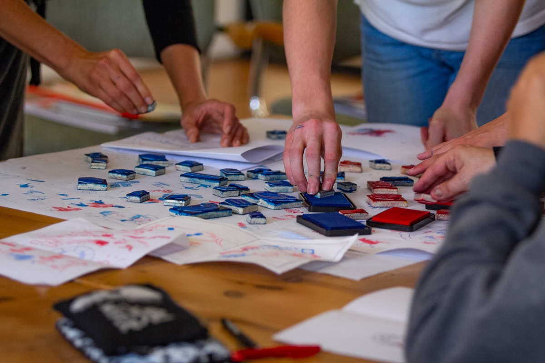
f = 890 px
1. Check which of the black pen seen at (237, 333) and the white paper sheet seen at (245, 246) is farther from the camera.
the white paper sheet
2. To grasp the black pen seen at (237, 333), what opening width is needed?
0.9 centimetres
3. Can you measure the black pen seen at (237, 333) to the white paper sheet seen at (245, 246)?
22.6 centimetres
